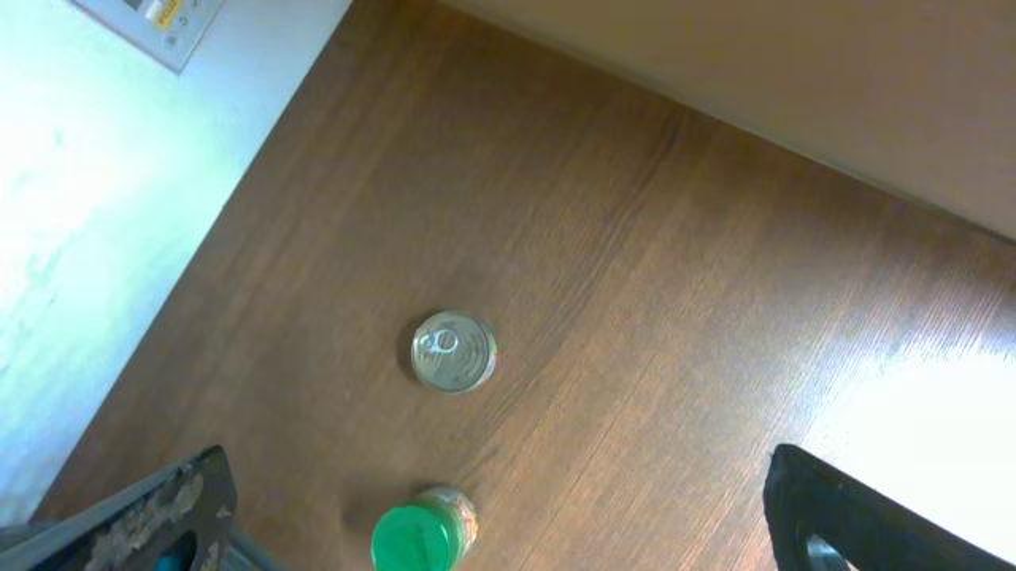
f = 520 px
width check, the can near 453,349 vs 20 cm: is it wider

no

What distance separates the green-lidded jar near 424,532 from the camera, in cm? Digits only.

39.9

How far off is the can near 453,349 from whoever took this picture, in cm? Digits only.

47.5

